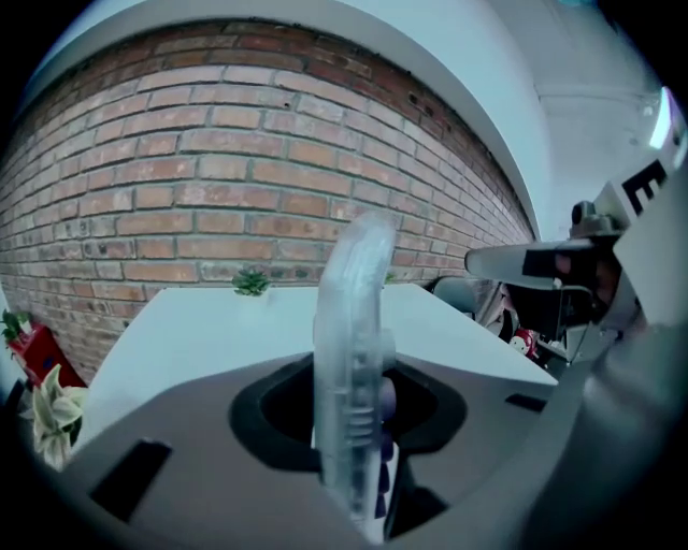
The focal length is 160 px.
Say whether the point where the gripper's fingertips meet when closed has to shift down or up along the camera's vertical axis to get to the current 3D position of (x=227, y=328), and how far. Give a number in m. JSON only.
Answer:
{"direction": "down", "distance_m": 0.042}

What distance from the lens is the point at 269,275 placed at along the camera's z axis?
38.0cm

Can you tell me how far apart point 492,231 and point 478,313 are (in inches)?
31.45

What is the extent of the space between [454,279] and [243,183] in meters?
0.858

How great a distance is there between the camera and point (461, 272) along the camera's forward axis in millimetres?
759

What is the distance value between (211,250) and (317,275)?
0.877 ft

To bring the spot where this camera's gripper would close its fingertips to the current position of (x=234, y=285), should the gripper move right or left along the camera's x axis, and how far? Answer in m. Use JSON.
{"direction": "left", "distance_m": 0.198}

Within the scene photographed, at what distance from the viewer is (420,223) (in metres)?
0.512

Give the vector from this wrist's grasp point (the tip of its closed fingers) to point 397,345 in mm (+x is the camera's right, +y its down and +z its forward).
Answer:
(93, 81, 173)

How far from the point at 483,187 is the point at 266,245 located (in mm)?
969

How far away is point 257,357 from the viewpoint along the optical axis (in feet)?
0.685

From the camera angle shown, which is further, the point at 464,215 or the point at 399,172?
the point at 464,215

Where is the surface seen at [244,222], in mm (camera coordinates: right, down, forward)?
(-217, -113, 313)

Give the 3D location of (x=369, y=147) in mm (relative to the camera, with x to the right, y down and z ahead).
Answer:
(65, -324, 349)

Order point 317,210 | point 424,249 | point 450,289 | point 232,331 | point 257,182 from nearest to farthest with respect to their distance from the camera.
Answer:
point 232,331
point 257,182
point 317,210
point 424,249
point 450,289

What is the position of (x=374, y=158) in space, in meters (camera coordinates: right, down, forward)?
(0.080, -0.304, 0.366)

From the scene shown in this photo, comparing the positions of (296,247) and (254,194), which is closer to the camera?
(254,194)

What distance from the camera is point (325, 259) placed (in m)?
0.424

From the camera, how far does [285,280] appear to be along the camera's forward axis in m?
0.403

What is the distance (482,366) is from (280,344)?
384mm

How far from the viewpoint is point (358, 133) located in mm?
325

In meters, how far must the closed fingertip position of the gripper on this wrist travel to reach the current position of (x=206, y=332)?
0.267

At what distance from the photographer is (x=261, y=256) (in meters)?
0.355

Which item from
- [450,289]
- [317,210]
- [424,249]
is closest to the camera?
[317,210]

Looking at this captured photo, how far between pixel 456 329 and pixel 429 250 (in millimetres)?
331

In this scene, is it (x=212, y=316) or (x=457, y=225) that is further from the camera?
(x=457, y=225)

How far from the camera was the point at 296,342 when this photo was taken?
0.834ft
